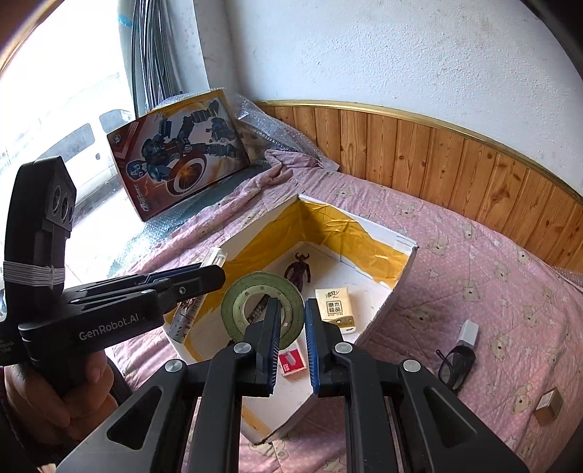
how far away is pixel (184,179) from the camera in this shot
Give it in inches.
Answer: 25.8 inches
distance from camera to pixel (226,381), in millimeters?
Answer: 60 millimeters
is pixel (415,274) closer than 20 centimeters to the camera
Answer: Nope
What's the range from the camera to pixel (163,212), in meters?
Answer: 0.643 meters
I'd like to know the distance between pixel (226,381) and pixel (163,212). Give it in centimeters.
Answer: 72.0 centimeters
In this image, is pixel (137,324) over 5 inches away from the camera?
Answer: Nope
